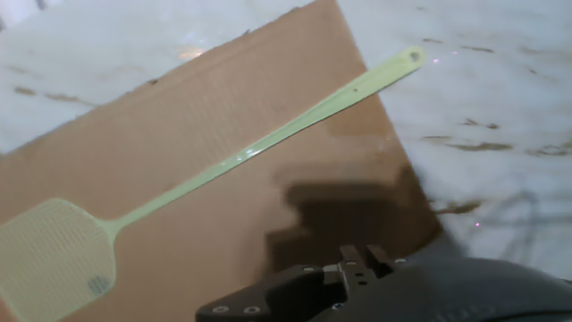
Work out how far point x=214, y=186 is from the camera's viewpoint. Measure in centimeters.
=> 42.2 centimeters
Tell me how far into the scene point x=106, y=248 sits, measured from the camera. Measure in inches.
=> 16.4 inches
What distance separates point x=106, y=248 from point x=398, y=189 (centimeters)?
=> 31.3 centimeters
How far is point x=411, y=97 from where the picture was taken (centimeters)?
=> 44.1 centimeters
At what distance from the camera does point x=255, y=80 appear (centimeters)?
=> 41.7 centimeters
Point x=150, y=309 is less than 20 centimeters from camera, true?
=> no
